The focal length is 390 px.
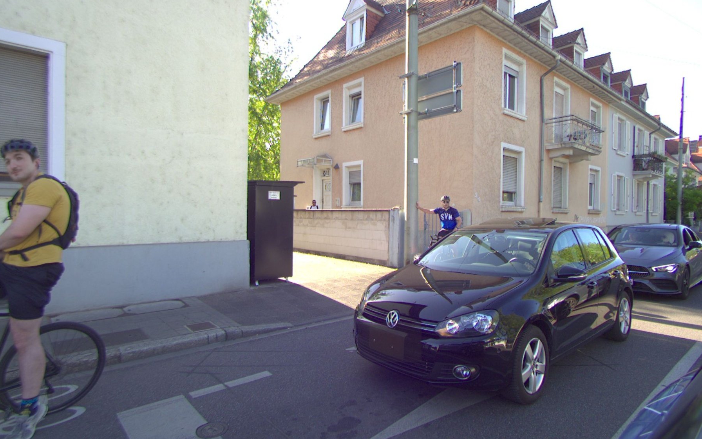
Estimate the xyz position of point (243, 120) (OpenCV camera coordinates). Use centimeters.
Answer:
(-199, -175, 711)

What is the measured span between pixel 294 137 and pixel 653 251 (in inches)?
617

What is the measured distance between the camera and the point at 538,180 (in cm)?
1509

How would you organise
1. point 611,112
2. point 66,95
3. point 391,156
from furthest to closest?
point 611,112 → point 391,156 → point 66,95

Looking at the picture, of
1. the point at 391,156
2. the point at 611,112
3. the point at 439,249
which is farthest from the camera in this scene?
the point at 611,112

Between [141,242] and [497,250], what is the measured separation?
17.5ft

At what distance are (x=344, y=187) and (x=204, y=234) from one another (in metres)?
10.6

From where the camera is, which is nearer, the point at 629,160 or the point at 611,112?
the point at 611,112

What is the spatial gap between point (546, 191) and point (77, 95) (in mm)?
15470

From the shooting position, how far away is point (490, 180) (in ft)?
42.1

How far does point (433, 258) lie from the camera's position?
478cm

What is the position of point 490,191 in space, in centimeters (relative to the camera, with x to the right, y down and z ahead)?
(456, -87, 1282)

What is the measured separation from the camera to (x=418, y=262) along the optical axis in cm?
468

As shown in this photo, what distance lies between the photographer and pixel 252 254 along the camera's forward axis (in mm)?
7388

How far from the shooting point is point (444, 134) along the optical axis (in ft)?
42.6

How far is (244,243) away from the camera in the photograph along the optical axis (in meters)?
7.10

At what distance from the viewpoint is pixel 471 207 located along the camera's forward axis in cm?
1215

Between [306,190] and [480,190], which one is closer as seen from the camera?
[480,190]

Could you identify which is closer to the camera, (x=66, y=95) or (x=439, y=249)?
(x=439, y=249)

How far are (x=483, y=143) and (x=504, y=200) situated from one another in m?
2.43

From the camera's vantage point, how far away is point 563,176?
1709 centimetres

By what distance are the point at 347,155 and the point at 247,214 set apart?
9697mm

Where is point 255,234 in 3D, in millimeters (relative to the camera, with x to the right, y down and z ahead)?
(-1819, 278, 7370)
